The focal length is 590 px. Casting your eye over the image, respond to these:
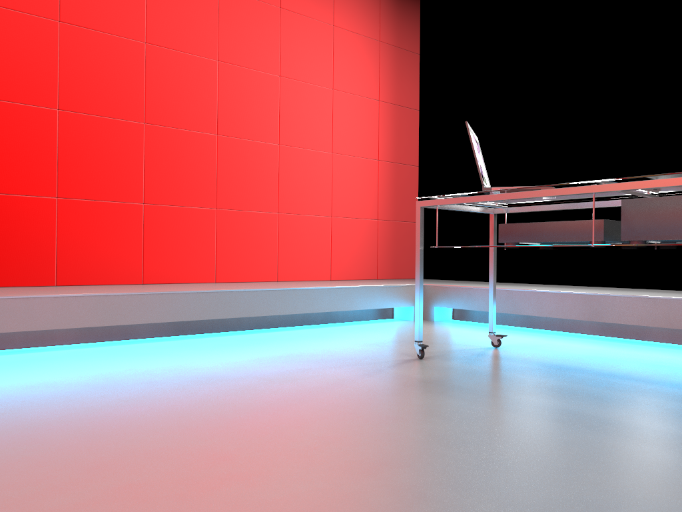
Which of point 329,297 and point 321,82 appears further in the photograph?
point 321,82

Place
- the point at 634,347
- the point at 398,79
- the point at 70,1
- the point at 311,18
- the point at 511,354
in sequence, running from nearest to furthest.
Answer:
the point at 511,354 < the point at 634,347 < the point at 70,1 < the point at 311,18 < the point at 398,79

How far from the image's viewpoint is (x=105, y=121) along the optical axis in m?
3.51

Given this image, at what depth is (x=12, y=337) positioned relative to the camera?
8.76 feet

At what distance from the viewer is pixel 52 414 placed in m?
1.58

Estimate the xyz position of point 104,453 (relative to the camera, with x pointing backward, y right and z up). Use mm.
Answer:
(-1272, -508, -425)

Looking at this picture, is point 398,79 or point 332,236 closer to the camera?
point 332,236

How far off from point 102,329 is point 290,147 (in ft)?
6.67

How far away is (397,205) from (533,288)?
1.68 metres

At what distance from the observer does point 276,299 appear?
3.34 metres

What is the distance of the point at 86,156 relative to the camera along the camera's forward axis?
3.45 meters

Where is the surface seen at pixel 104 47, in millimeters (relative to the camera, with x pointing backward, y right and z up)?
(-3509, -1406, 1236)

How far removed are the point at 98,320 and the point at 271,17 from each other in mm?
2614

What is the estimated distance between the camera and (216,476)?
1147 mm

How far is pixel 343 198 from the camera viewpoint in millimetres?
4705

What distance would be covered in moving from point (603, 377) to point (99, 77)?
10.2 feet

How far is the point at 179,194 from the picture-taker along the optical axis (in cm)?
382

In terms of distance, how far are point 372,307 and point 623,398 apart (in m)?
2.10

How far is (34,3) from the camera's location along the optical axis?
3266mm

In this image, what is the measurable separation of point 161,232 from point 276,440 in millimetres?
2626

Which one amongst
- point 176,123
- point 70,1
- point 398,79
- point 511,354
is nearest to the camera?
point 511,354

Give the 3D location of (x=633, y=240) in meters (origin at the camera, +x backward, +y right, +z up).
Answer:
(-1.99, 0.99, 0.05)

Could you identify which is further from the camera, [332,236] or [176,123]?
[332,236]
